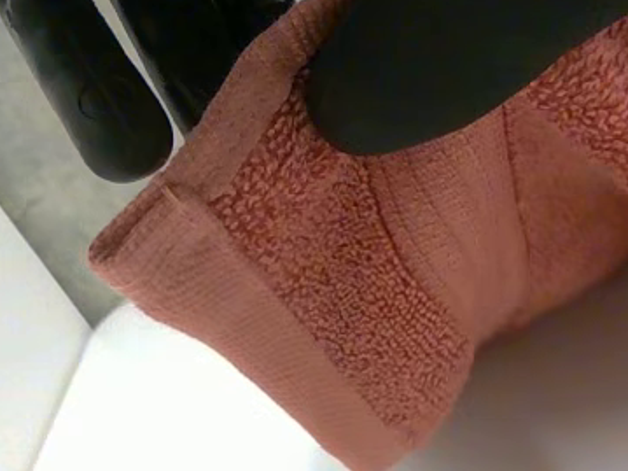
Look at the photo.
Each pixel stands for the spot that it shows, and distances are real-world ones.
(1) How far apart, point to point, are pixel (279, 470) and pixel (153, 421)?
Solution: About 14.5 cm
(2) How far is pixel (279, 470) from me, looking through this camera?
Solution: About 33.3 cm
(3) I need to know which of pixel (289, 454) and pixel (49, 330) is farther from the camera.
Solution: Pixel (49, 330)
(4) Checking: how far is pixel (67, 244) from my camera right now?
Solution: About 69.6 cm
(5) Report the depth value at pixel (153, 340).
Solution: About 57.4 cm
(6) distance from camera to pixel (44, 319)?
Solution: About 62.8 cm
